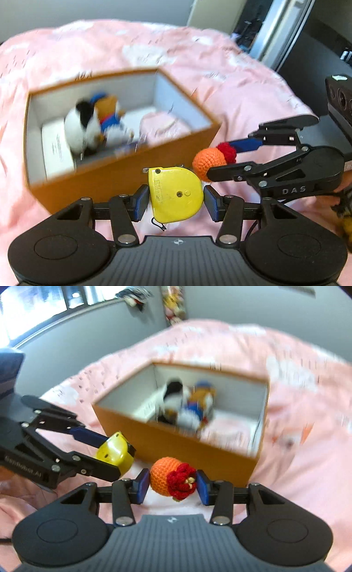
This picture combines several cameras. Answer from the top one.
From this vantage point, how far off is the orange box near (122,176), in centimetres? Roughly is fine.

21 centimetres

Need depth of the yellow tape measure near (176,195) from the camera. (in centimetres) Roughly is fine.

13 centimetres

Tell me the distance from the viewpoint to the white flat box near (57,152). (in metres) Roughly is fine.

0.25 metres

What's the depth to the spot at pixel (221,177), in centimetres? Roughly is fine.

18 centimetres

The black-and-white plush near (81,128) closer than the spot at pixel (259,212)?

No

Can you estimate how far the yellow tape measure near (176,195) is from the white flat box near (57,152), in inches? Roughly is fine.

10 inches

